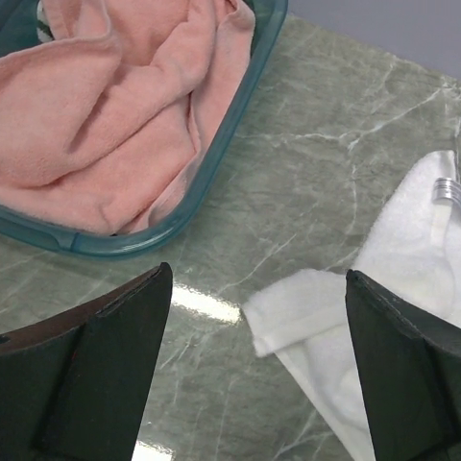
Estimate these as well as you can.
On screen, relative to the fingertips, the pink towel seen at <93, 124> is higher.
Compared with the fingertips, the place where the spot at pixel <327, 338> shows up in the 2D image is lower.
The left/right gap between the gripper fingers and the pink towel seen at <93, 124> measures 154 mm to the left.
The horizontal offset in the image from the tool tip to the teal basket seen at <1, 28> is 251 mm to the left.
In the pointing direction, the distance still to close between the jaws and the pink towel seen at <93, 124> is 199 mm.
